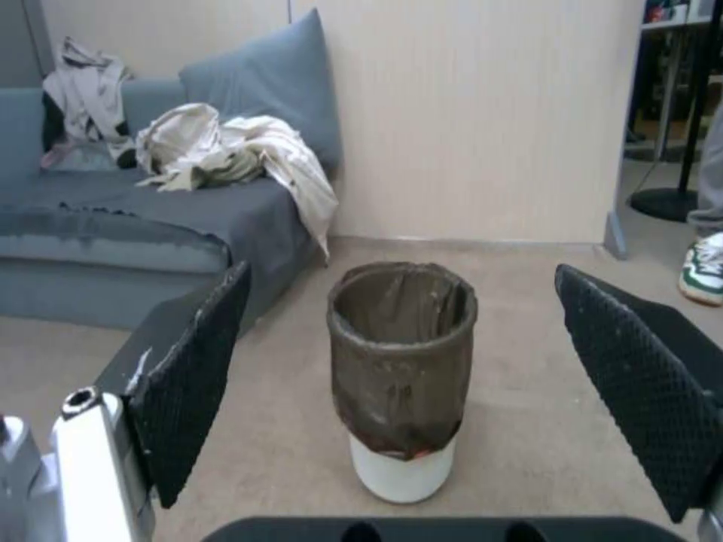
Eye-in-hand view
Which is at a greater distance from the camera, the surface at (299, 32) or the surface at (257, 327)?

surface at (299, 32)

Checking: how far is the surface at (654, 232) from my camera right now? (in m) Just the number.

1.58

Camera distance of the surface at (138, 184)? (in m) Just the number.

1.30

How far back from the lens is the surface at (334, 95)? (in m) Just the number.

1.54

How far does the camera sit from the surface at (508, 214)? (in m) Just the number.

1.54

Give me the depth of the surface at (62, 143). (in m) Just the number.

1.66

